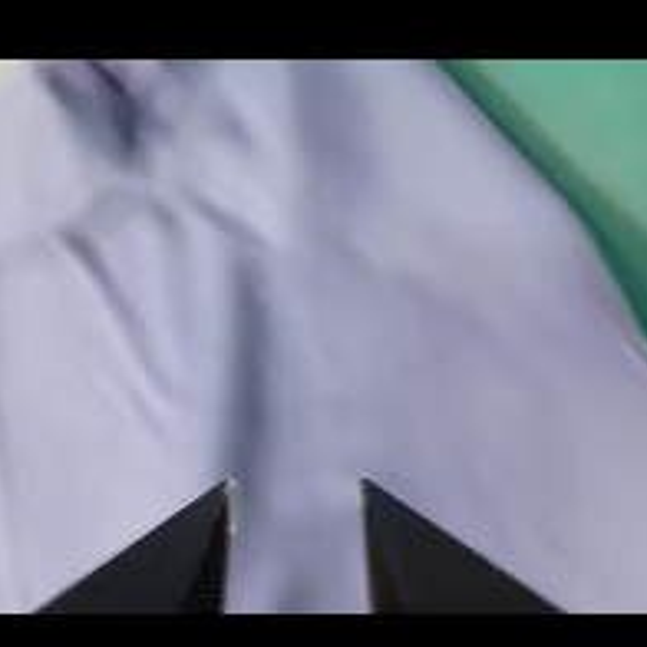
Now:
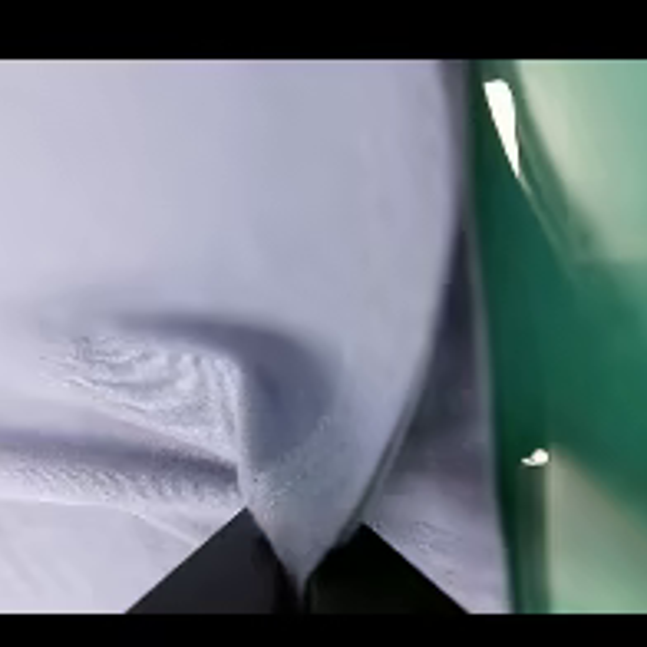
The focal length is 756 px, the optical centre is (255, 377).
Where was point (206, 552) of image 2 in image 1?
on the gripper
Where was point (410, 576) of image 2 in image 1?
on the gripper
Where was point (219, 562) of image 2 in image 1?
on the gripper
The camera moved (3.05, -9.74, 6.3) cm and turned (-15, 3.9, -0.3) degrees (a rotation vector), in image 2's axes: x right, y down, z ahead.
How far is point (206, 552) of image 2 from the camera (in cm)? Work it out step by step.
In image 1: it moves with the camera, so can't triangulate
Depth: about 15.1 cm
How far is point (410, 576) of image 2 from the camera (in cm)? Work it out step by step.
In image 1: it moves with the camera, so can't triangulate
Depth: about 14.0 cm
